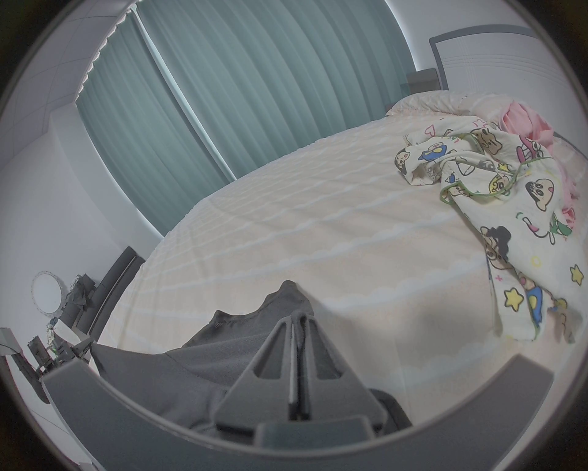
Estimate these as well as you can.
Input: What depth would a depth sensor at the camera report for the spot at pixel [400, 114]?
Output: 61.9 cm.
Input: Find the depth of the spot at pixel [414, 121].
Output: 45.0 cm.
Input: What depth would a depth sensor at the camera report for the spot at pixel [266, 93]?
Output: 91.9 cm.
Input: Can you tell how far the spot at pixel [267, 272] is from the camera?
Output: 23.2 cm.
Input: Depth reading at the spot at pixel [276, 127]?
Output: 108.9 cm.
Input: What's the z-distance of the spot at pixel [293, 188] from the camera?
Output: 43.1 cm.
